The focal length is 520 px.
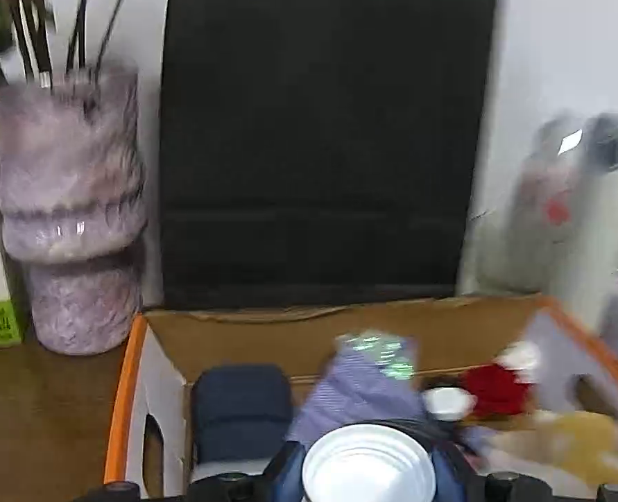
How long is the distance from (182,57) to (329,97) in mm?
112

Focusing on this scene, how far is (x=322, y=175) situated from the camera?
0.396 m

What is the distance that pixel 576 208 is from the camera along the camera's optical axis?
42.7cm

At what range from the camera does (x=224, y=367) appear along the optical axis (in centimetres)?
37.3

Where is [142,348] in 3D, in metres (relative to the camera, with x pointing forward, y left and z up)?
(0.325, 0.111, -0.061)

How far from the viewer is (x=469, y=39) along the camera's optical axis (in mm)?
358

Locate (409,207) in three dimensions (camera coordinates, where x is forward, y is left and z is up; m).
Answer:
(0.408, -0.079, 0.035)

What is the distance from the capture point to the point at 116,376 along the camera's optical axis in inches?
15.64

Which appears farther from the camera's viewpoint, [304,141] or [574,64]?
[574,64]

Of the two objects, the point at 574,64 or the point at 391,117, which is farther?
the point at 574,64

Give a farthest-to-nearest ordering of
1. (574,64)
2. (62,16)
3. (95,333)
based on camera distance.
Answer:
(574,64) → (95,333) → (62,16)

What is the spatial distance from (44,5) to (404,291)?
14.23 inches

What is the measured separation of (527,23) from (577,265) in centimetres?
25.1

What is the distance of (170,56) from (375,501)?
0.327m

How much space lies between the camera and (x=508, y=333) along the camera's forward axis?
0.409 meters

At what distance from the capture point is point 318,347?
1.258ft

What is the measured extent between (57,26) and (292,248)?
10.37 inches

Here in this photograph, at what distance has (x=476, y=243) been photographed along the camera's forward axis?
493mm

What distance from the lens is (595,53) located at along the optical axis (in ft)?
1.554

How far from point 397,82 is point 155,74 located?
21.1 cm

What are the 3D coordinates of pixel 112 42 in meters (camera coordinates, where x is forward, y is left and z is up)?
(0.417, 0.179, 0.190)

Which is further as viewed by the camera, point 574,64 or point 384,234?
point 574,64

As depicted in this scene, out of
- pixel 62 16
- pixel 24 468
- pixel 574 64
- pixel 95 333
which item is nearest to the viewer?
pixel 24 468
